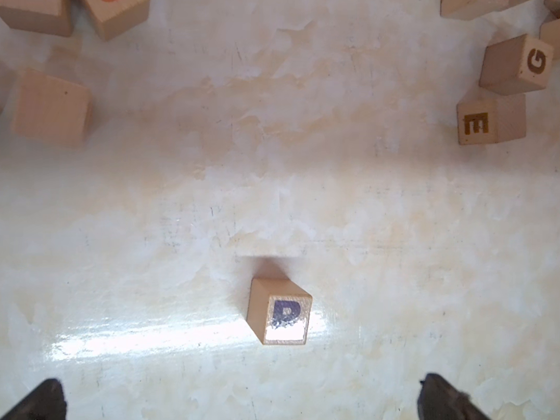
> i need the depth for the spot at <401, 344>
0.288 m
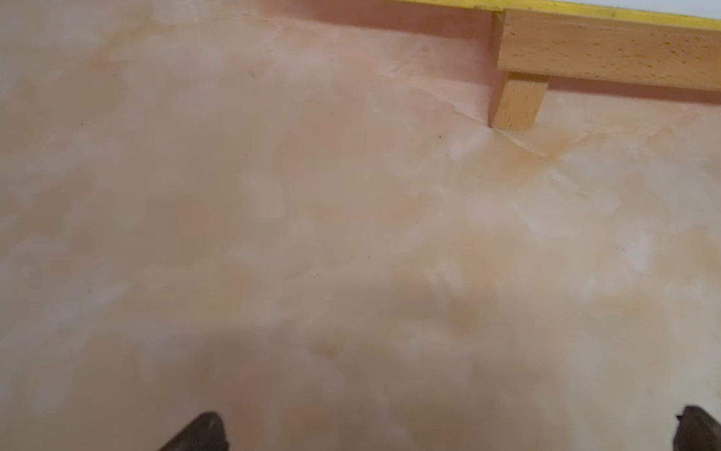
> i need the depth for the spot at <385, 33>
0.224 m
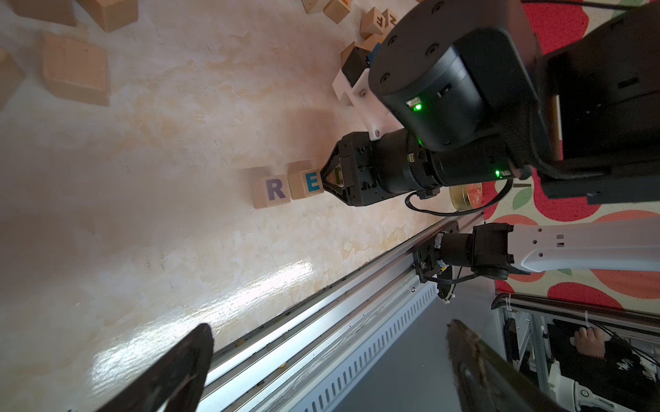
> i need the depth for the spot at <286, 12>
0.299 m
